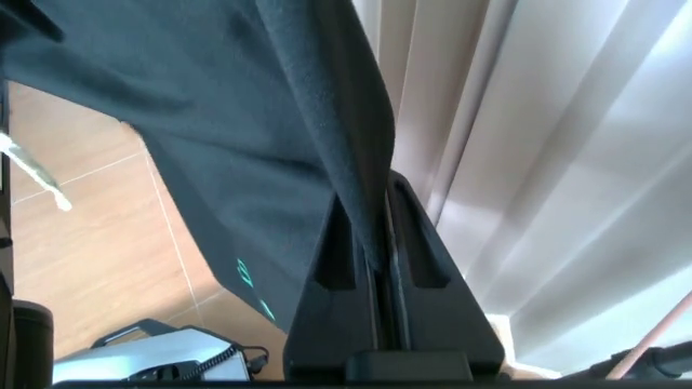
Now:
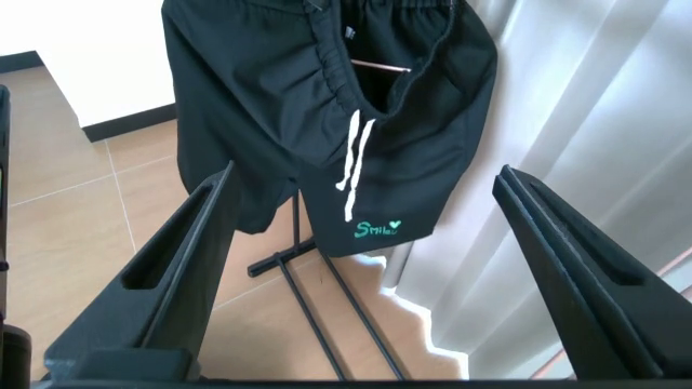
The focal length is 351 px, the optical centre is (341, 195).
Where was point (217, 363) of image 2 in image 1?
[253, 331]
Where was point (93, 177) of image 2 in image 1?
[124, 156]
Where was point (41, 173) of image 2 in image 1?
[77, 154]
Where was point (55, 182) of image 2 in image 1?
[90, 162]
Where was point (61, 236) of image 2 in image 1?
[99, 213]
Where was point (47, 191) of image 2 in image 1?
[83, 172]
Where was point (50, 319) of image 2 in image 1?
[96, 291]
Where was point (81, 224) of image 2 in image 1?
[117, 201]
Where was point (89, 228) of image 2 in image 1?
[124, 205]
